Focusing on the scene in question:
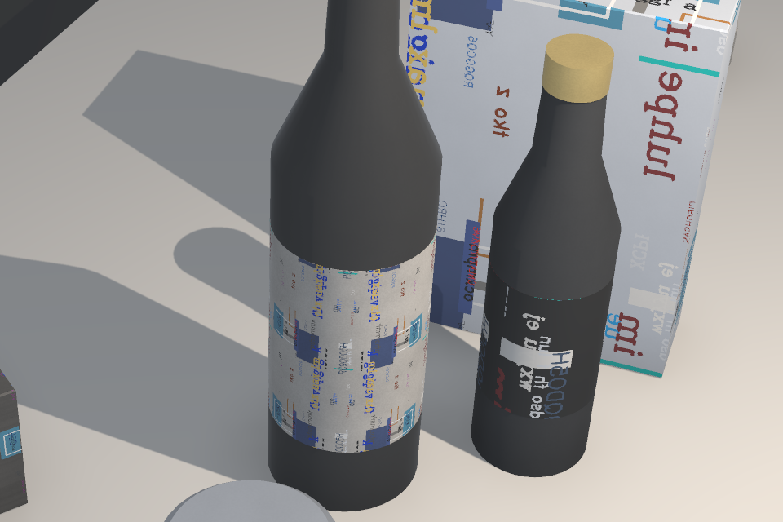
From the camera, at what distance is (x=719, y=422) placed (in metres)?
0.941

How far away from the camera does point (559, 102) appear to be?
78.5 centimetres

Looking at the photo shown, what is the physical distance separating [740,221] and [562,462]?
0.836ft

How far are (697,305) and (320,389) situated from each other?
0.924 ft

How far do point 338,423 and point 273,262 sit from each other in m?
0.086

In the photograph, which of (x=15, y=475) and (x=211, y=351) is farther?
(x=211, y=351)

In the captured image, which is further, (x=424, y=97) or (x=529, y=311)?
(x=424, y=97)

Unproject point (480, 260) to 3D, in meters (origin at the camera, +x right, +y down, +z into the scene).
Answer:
(0.048, 0.000, 0.956)

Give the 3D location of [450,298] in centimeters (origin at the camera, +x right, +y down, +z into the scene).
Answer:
(3.2, 2.1, 97.8)

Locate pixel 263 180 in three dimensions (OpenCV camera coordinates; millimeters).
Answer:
(-78, -49, 1092)

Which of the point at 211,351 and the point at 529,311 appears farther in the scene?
the point at 211,351

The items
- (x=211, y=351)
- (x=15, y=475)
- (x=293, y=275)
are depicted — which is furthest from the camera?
(x=211, y=351)

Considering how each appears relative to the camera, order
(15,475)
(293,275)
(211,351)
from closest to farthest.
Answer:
(293,275)
(15,475)
(211,351)

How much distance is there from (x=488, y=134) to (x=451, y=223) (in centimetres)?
6.2

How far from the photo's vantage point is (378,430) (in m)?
0.847

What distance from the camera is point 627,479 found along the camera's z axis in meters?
0.904

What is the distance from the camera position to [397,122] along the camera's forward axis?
75.9cm

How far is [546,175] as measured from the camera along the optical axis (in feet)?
2.647

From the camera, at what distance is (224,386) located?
943 millimetres

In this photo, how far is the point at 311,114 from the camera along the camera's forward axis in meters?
0.761

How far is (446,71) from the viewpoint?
89.4cm

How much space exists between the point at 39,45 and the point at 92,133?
0.445 metres

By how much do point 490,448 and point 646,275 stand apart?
0.402ft
